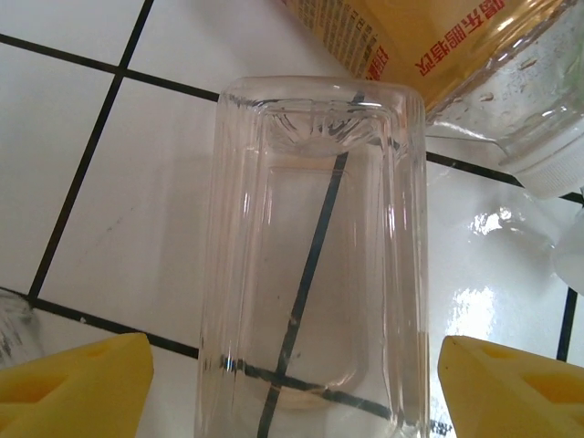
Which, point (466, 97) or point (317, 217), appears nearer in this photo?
point (466, 97)

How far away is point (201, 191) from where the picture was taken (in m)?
0.145

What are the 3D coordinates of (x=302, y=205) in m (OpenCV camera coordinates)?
(0.005, -0.006, 0.143)

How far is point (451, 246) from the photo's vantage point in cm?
14.1

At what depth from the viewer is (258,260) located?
140 millimetres

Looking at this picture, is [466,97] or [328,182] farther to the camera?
[328,182]

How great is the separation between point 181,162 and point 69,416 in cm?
10.2

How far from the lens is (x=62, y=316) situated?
0.137 metres

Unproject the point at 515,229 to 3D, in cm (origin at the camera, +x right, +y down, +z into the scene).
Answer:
(8.9, 0.3, 14.2)

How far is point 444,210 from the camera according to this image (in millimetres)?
143

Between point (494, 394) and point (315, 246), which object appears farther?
point (315, 246)

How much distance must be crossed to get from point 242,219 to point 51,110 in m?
0.093

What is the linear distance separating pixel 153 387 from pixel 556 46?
167 millimetres

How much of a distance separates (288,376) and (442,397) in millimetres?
58

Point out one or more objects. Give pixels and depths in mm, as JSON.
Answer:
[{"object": "orange-labelled bottle", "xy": [429, 37], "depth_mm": 96}]

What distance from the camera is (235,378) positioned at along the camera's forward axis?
0.134m

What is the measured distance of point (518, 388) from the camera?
65mm

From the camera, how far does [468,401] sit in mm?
80
